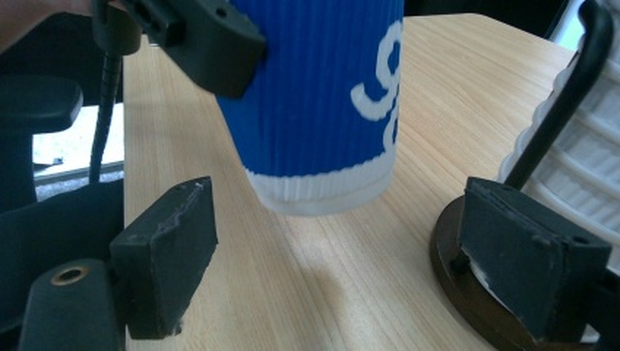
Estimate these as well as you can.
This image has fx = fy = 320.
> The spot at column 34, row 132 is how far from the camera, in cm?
approx. 29.4 cm
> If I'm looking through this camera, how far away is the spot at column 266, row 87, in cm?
approx. 8.5 cm
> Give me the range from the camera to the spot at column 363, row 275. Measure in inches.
approx. 6.6 in
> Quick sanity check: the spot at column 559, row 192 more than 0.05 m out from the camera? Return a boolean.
true
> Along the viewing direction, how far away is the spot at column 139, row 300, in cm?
approx. 6.1 cm
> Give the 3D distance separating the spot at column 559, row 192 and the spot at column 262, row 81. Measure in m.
approx. 0.110 m
